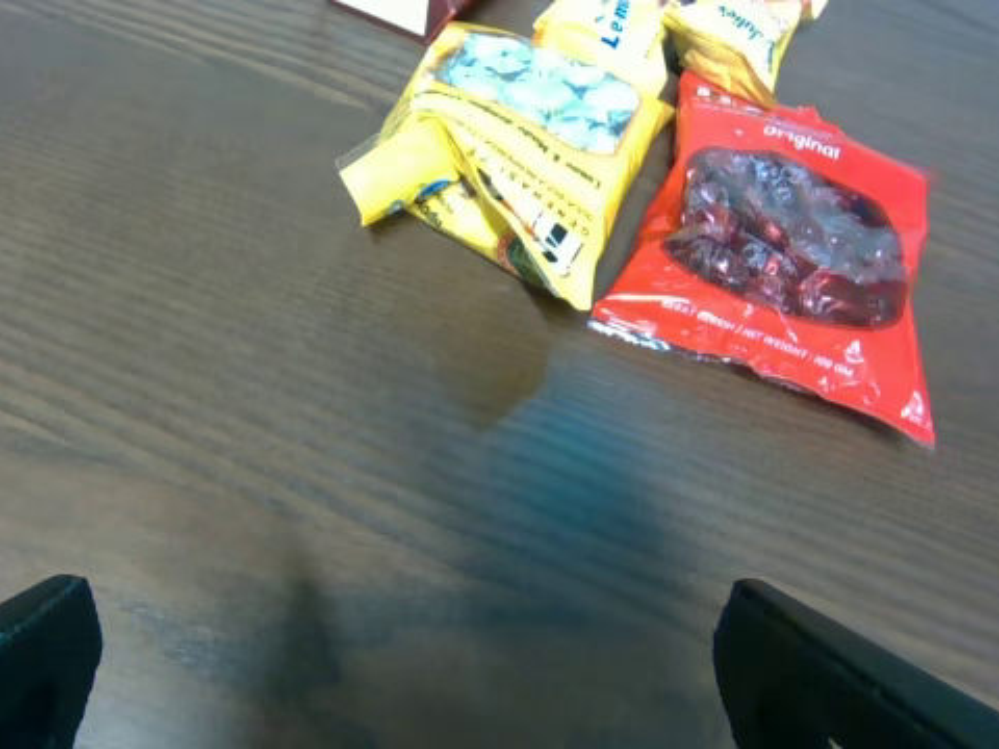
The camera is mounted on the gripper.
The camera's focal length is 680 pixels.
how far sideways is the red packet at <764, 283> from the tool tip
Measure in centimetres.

About 12.3 centimetres right, I think.

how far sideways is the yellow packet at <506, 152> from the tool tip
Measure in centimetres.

About 3.5 centimetres right, I think.

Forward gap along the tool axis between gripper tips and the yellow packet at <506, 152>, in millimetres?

About 162 millimetres.

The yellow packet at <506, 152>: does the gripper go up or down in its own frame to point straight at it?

You'd move up.

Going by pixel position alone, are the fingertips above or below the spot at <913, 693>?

The fingertips appear above the spot at <913, 693> in the picture.

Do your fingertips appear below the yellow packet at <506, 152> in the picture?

Yes.

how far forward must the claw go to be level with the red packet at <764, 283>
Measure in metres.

Still 0.147 metres.

